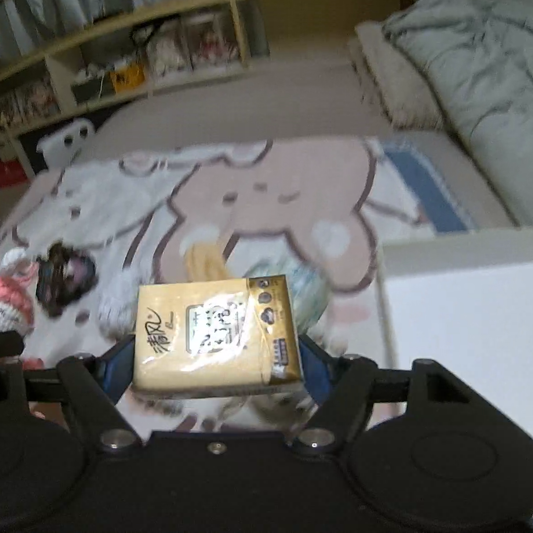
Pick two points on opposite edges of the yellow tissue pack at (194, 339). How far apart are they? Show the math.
Real size ~ 6.0 cm
Endpoints: (135, 344), (295, 332)
Size in pixels = sqrt((295 - 135)**2 + (344 - 332)**2) = 160 px
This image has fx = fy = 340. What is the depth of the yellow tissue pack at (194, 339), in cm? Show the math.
Depth = focal length * real size / size in pixels = 340 * 6.0 / 160 = 12.8 cm
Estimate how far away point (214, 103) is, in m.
0.84
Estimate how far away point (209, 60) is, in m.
1.02
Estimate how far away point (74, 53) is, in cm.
110.0
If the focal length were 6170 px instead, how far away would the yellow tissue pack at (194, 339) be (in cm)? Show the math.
Depth = focal length * real size / size in pixels = 6170 * 6.0 / 160 = 231.4 cm
